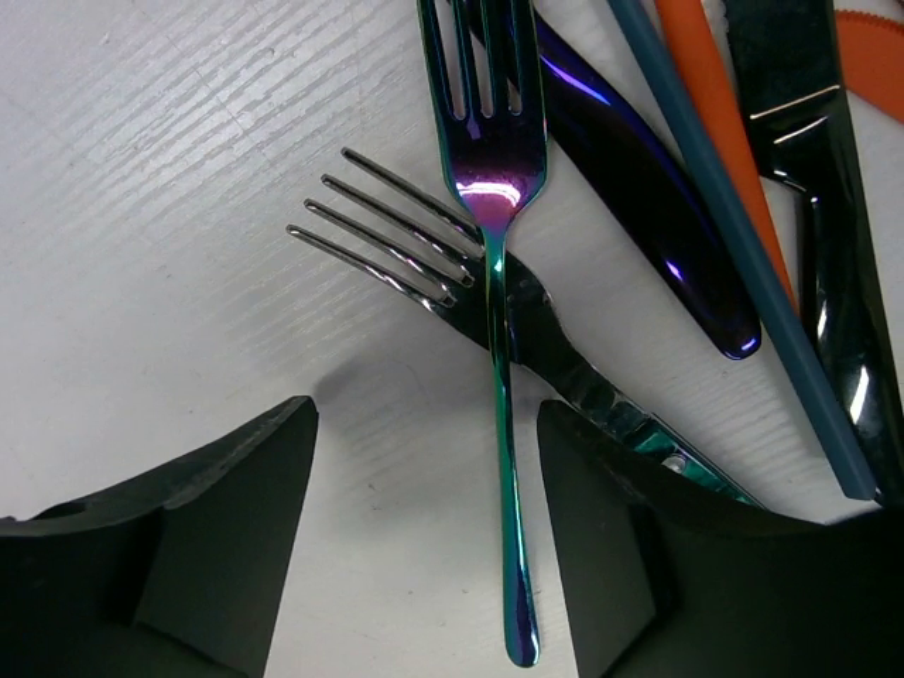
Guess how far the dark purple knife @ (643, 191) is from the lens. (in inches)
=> 4.8in
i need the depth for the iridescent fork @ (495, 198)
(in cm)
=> 12.3cm
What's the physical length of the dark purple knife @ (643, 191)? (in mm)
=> 85mm
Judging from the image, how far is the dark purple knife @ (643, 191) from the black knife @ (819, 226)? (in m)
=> 0.040m
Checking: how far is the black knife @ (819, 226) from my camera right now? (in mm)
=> 121mm
